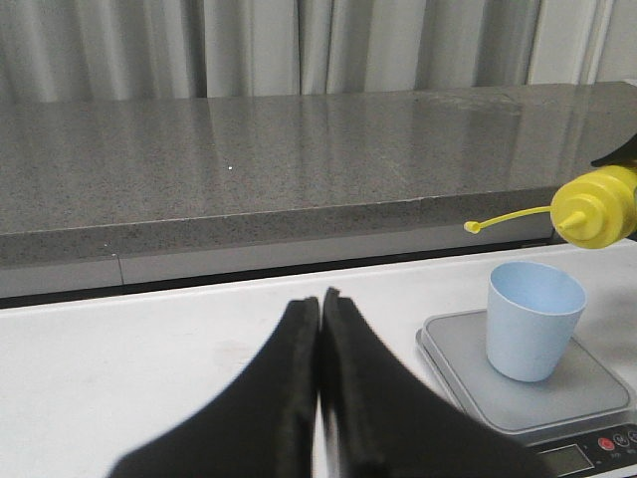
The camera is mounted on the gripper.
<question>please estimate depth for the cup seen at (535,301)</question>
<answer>It's 16.8 inches away.</answer>
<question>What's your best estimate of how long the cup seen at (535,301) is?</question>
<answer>Approximately 3.9 inches.</answer>
